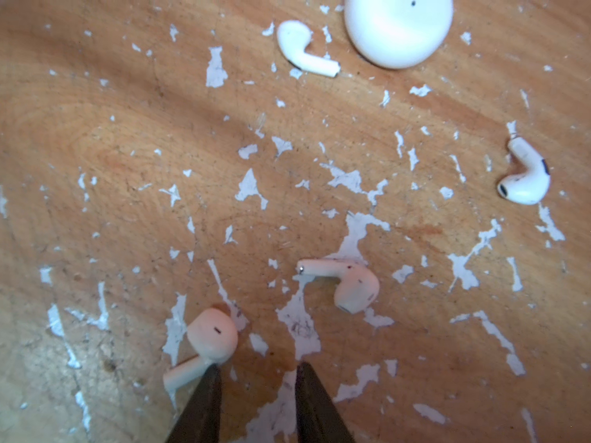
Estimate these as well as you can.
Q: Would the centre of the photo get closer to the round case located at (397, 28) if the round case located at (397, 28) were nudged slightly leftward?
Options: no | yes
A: yes
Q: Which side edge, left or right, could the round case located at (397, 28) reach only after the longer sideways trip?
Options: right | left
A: left
